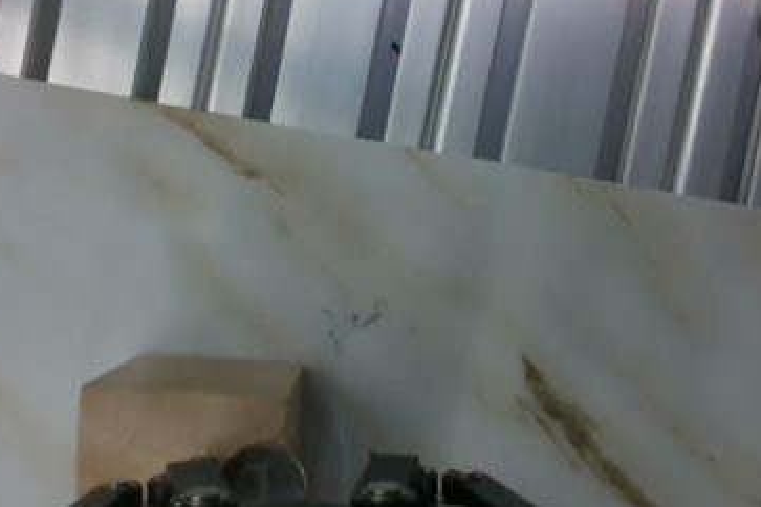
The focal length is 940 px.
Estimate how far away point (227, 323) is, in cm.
32.4
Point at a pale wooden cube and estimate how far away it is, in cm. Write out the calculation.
Pixel: (170, 407)
Opposite edges: (78, 432), (300, 386)
Size in pixels = √((300 − 78)² + (432 − 386)²) = 227 px
Actual size ≈ 6.5 cm
Depth = focal length × actual size / size in pixels = 940 × 6.5 / 227 = 26.9 cm
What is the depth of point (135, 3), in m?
0.331
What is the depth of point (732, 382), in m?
0.309
